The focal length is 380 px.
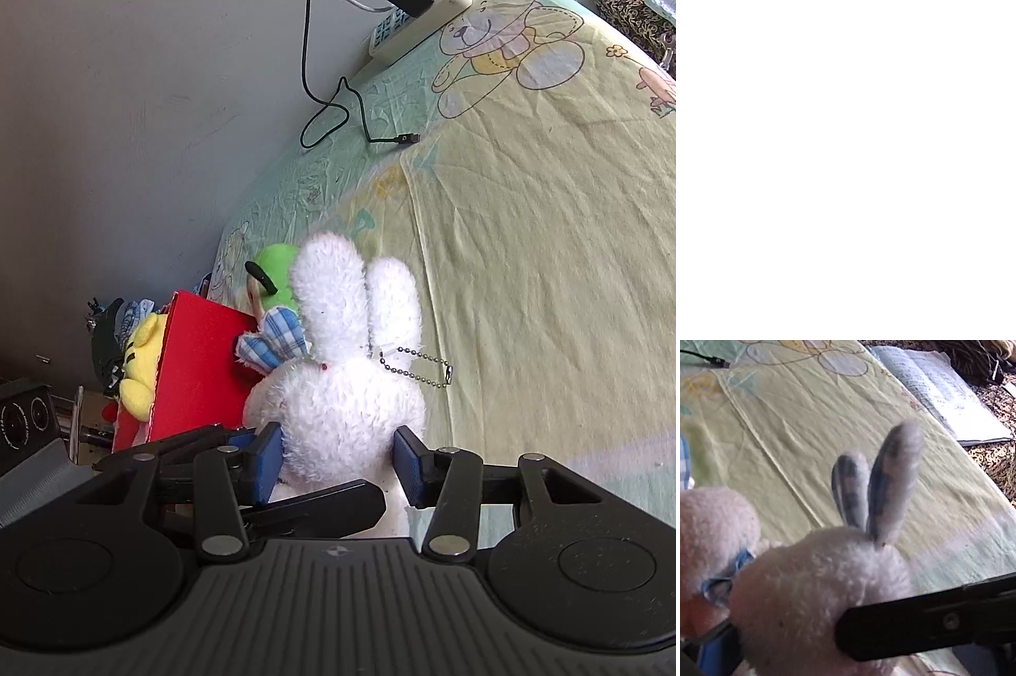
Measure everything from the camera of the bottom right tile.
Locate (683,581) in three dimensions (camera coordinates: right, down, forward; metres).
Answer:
(-0.091, 0.039, 0.193)

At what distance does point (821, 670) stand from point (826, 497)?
0.753 feet

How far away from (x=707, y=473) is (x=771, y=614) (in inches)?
9.04

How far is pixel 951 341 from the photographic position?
33.68 inches

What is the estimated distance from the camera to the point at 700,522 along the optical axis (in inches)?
7.72

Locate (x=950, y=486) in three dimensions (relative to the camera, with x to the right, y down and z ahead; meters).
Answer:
(0.107, -0.023, 0.389)

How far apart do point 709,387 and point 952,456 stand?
28.5 cm

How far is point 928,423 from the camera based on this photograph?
1.474ft

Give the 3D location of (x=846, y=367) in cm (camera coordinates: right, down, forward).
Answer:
(-0.2, -18.4, 47.5)

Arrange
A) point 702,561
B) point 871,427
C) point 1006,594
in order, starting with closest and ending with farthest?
point 1006,594 → point 702,561 → point 871,427

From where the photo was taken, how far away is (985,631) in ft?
0.311

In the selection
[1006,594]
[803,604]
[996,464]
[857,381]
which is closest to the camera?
[1006,594]

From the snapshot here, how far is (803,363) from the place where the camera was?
0.457 meters

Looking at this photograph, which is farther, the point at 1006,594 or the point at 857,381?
the point at 857,381

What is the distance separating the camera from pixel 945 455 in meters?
0.419

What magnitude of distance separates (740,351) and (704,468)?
0.681 ft

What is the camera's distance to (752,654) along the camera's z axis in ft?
0.391

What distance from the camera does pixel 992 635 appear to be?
94 mm

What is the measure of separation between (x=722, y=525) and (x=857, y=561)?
0.359ft

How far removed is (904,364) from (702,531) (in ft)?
2.159

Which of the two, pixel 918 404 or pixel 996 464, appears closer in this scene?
pixel 918 404

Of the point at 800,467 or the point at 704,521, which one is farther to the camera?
the point at 800,467

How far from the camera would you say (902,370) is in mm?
727
